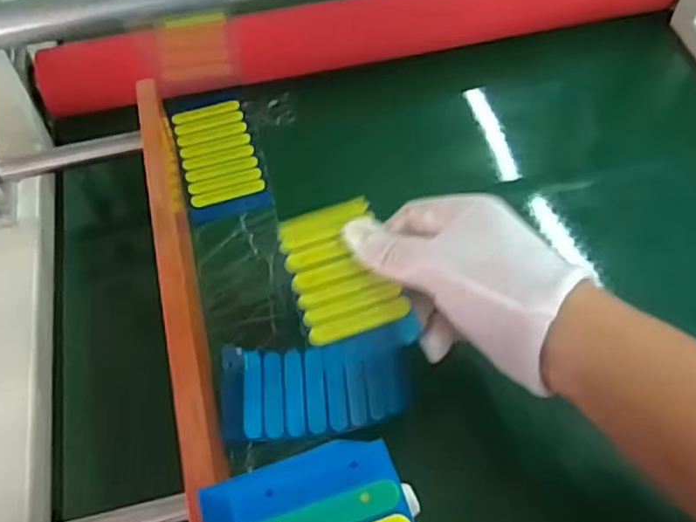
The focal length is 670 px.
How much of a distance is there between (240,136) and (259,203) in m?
0.067

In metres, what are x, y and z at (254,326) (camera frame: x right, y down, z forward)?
(-0.057, 0.039, 0.408)

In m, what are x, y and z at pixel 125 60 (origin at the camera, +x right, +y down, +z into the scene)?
(-0.165, -0.149, 0.495)

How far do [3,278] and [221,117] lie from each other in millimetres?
190

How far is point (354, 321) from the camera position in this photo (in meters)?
0.336

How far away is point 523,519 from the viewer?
0.474m

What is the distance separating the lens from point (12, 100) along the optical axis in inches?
17.89

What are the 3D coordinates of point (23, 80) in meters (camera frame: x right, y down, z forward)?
(-0.232, -0.129, 0.476)

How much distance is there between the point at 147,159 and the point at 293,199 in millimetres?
107

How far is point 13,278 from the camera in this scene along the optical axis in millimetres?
418

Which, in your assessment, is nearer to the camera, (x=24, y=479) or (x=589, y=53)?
(x=24, y=479)

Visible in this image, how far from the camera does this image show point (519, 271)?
29.6cm

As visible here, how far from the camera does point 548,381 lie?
1.001ft

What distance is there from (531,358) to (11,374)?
28.3 centimetres

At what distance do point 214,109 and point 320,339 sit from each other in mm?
254

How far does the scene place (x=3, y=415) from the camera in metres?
0.363

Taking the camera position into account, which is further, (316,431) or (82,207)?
(82,207)

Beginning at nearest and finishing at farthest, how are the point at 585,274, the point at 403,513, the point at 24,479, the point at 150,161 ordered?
the point at 403,513
the point at 585,274
the point at 24,479
the point at 150,161

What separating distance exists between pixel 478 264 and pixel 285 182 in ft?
0.679

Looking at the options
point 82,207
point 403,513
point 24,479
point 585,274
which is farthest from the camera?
point 82,207

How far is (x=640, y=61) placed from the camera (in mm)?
615

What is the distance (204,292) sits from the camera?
1.376 ft

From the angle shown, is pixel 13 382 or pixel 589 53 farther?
pixel 589 53
